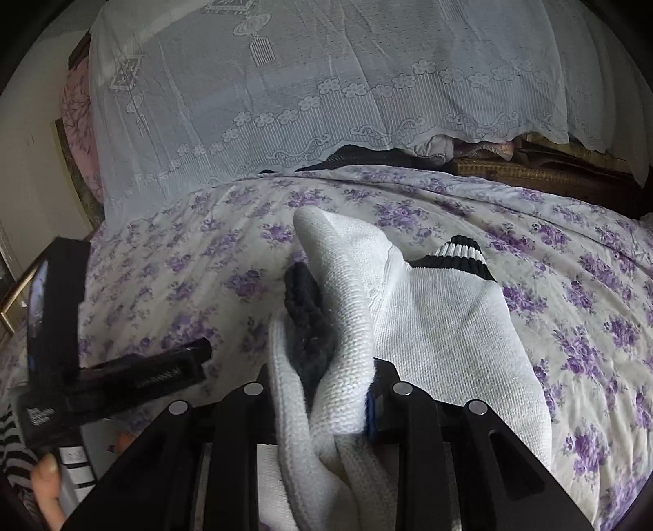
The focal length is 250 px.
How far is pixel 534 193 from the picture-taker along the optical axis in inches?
11.09

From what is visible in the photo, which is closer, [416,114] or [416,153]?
[416,114]

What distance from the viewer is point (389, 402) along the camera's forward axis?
75 mm

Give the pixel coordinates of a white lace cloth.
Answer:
(326, 102)

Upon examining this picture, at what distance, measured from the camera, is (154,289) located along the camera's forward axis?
295 millimetres

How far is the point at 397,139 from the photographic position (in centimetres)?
49.8

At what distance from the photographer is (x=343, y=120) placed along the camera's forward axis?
504 millimetres

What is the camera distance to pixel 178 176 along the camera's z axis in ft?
2.086

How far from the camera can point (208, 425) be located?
0.202 ft

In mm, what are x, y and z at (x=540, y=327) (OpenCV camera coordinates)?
(192, 44, 164)

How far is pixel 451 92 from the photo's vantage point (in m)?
0.376

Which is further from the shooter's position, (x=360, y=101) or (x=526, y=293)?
(x=360, y=101)

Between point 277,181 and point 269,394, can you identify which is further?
point 277,181

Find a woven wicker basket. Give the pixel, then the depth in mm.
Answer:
(509, 167), 420 mm

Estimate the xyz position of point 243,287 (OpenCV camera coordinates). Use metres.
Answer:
(-0.095, 0.011, 0.272)

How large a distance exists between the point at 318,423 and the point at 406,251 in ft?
0.819

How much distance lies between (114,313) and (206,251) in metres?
0.192

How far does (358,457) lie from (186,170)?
80.9cm

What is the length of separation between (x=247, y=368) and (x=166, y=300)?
0.566 ft
